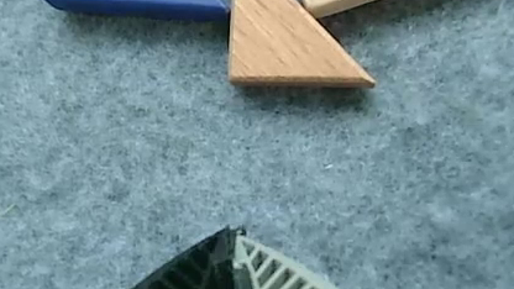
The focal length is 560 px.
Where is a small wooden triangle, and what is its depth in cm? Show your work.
Location: (279, 47)
Endpoints: (234, 83), (307, 12)
Size in the image = √((307 − 234)² + (83 − 12)²) = 102 px
Real size ≈ 2.3 cm
Distance = focal length × real size / size in the image = 560 × 2.3 / 102 = 12.6 cm
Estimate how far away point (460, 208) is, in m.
0.129
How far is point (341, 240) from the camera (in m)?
0.132
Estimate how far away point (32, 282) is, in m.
0.143
